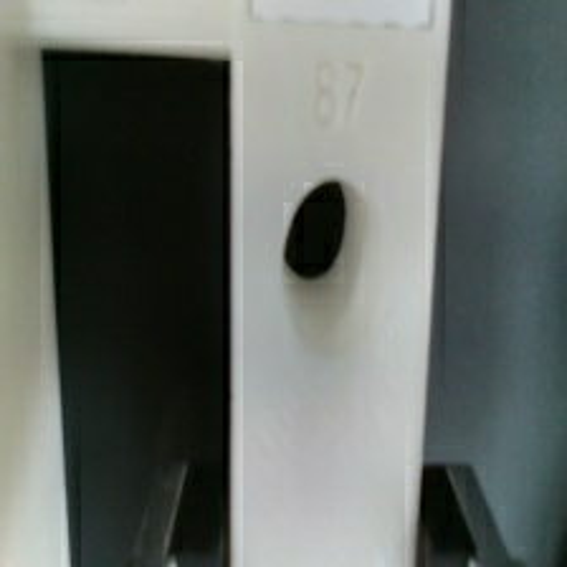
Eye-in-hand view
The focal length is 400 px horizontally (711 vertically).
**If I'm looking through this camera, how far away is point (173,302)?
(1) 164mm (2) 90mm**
2

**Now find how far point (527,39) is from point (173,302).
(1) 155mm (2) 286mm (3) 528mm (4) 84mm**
4

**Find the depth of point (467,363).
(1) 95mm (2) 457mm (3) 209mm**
1

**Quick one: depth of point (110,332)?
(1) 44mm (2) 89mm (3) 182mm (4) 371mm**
2

